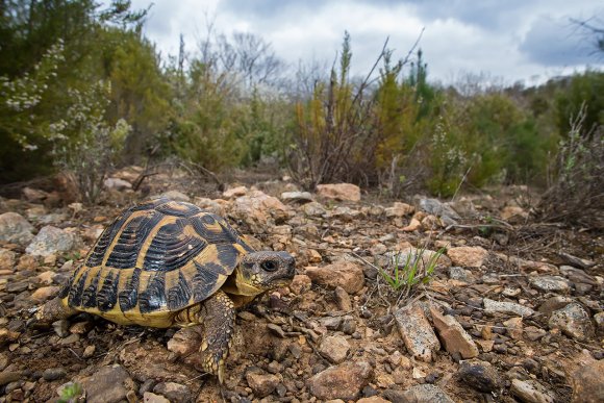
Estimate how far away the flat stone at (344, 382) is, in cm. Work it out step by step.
Opposite edges: (306, 383), (372, 376)
Real size ≈ 4.0 cm
Size in the image = √((372 − 306)² + (383 − 376)²) = 66 px
Focal length ≈ 350 px
Distance = focal length × real size ÷ size in the image = 350 × 4.0 ÷ 66 = 21.2 cm
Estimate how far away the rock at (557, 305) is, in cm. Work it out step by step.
Opposite edges: (540, 313), (568, 297)
Real size ≈ 2.6 cm
Size in the image = √((568 − 540)² + (313 − 297)²) = 32 px
Distance = focal length × real size ÷ size in the image = 350 × 2.6 ÷ 32 = 28.4 cm
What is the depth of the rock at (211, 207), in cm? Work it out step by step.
Opposite edges: (193, 200), (225, 213)
Real size ≈ 4.6 cm
Size in the image = √((225 − 193)² + (213 − 200)²) = 35 px
Distance = focal length × real size ÷ size in the image = 350 × 4.6 ÷ 35 = 46.0 cm
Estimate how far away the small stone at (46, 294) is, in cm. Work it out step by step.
Opposite edges: (30, 301), (58, 286)
Real size ≈ 2.8 cm
Size in the image = √((58 − 30)² + (301 − 286)²) = 32 px
Distance = focal length × real size ÷ size in the image = 350 × 2.8 ÷ 32 = 30.6 cm
